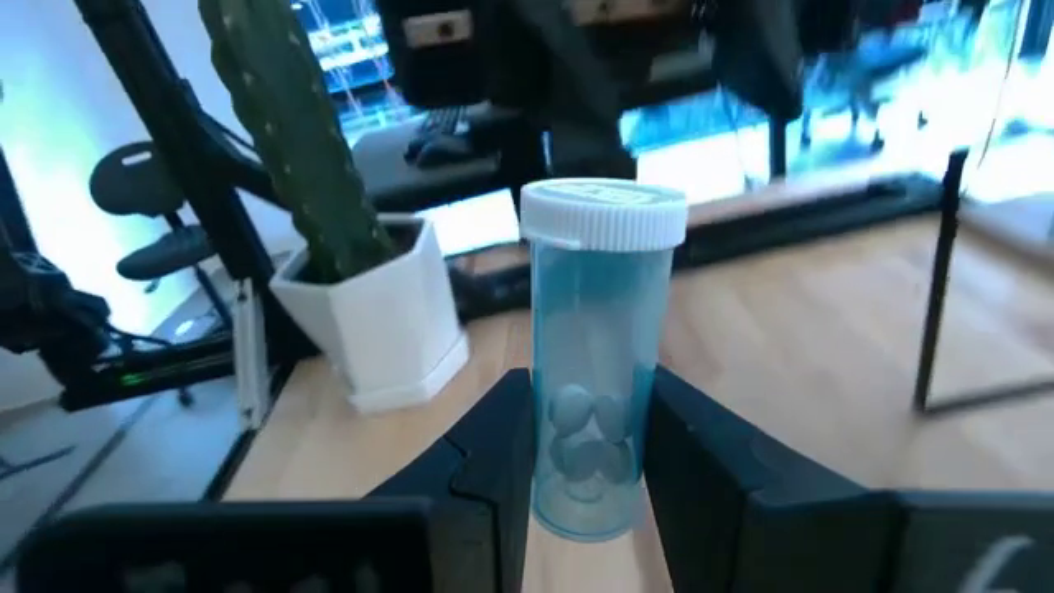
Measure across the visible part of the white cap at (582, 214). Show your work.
Actual size ≈ 2.6 cm
Edge pixels: (521, 214), (685, 214)
Size in pixels = 685 - 521 = 164 px
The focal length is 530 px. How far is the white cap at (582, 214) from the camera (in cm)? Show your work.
Distance = focal length * actual size / size in pixels = 530 * 2.6 / 164 = 8.4 cm
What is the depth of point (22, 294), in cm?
52.2
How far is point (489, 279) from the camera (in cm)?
61.2
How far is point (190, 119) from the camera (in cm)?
46.9
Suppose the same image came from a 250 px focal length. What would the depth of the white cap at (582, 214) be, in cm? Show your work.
Distance = focal length * actual size / size in pixels = 250 * 2.6 / 164 = 4.0 cm
